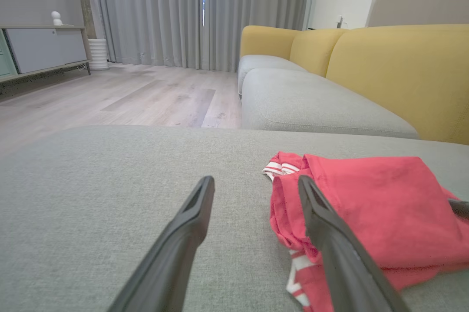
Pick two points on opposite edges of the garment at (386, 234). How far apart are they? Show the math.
Physical size ≈ 11.6 cm
Edge pixels: (363, 158), (403, 287)
Apparent size = √((403 − 363)² + (287 − 158)²) = 135 px
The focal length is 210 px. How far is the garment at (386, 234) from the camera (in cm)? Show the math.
Depth = focal length × physical size / apparent size = 210 × 11.6 / 135 = 18.0 cm
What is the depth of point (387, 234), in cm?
16.3
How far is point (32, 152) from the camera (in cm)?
29.8
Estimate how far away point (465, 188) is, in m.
0.292
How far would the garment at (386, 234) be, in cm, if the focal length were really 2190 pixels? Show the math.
Depth = focal length × physical size / apparent size = 2190 × 11.6 / 135 = 188.2 cm
